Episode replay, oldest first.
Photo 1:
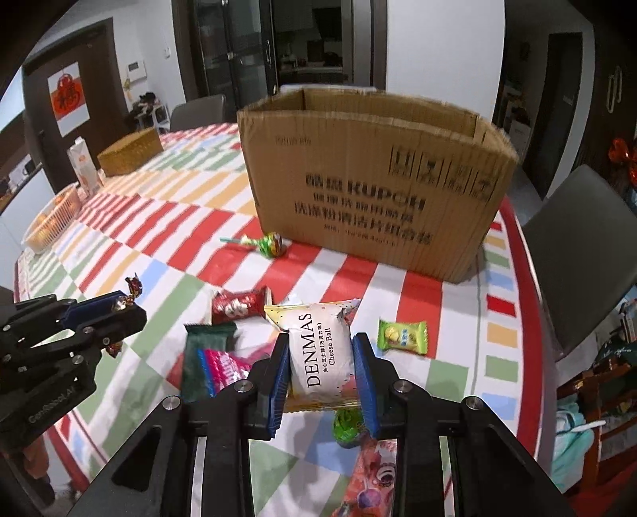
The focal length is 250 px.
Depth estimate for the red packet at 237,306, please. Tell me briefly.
Roughly 8.0 inches from the viewpoint.
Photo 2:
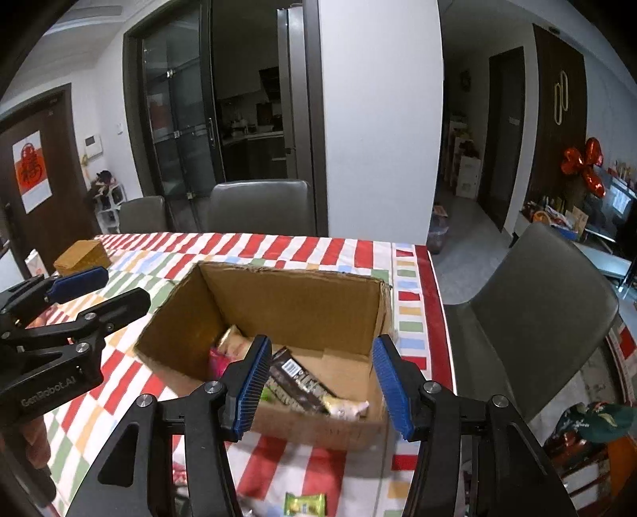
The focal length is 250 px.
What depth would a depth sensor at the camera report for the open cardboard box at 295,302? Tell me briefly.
I'd estimate 11.2 inches.
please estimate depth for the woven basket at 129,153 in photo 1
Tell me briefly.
Approximately 19.1 inches.
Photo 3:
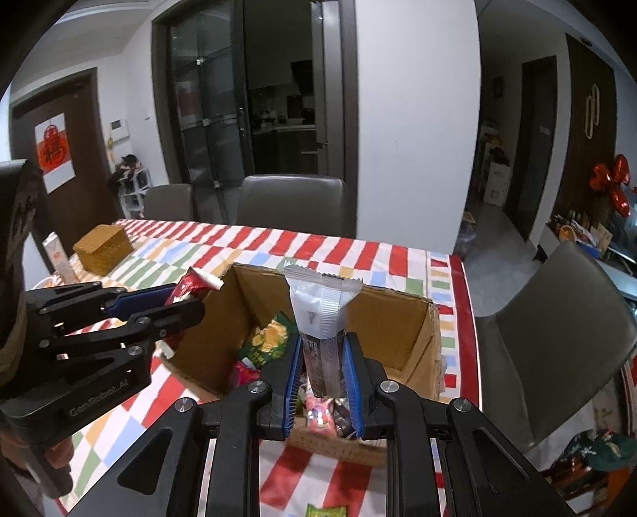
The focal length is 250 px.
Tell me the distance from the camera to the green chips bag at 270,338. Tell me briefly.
I'd estimate 11.2 inches.
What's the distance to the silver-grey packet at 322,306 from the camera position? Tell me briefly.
Close to 3.9 inches.
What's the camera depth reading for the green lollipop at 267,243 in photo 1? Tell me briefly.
9.8 inches or so.
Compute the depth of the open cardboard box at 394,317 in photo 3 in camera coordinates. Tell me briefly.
It's 9.6 inches away.
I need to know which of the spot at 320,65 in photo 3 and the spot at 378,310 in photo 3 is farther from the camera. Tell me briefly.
The farther one is the spot at 320,65 in photo 3.
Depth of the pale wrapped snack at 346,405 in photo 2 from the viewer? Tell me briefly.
It's roughly 9.6 inches from the lens.
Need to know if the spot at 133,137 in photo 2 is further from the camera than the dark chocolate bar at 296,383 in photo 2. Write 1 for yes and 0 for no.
1
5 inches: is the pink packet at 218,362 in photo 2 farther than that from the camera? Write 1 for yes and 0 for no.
1
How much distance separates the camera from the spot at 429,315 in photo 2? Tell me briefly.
I'd say 15.3 inches.
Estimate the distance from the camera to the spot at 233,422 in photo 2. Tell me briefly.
It's about 2.6 inches away.
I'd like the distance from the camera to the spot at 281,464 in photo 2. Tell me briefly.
Maybe 8.5 inches.
